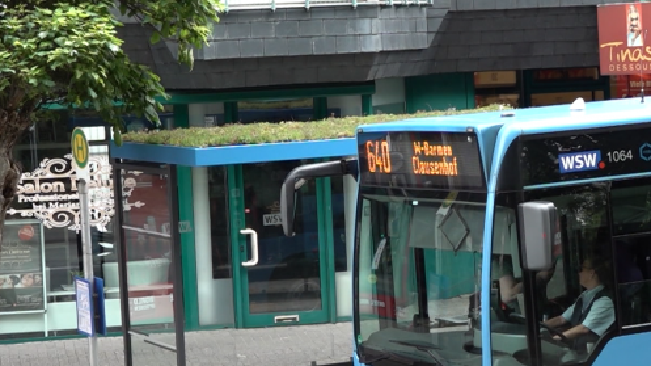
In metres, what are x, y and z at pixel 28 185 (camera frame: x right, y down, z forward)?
(-3.53, 0.03, 15.45)

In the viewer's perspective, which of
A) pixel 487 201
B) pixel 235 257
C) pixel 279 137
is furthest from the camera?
pixel 235 257

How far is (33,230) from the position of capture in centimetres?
1563

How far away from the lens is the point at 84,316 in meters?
10.4

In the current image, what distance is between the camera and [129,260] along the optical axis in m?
12.1

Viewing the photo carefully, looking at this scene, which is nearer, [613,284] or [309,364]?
[613,284]

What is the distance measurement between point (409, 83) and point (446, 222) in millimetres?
8779

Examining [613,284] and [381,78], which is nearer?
[613,284]

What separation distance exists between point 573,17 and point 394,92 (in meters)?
2.47

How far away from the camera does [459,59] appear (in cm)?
1645

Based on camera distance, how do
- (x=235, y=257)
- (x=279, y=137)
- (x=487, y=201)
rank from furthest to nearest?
(x=235, y=257)
(x=279, y=137)
(x=487, y=201)

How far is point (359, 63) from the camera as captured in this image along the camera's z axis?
15.1 m

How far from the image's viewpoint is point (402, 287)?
8.68 m

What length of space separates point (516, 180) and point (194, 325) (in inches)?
238

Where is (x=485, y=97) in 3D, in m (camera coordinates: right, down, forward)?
(2.14, -1.14, 17.39)

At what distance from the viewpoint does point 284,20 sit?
14.6m

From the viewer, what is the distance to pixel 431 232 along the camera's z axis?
854 cm

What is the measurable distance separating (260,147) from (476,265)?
3.72m

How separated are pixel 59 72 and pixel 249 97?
578 centimetres

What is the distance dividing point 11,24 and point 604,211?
4.68 meters

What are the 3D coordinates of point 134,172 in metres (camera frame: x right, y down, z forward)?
(-1.73, -0.09, 11.77)

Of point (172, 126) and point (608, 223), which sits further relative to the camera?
point (172, 126)

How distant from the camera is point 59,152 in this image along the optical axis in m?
15.5
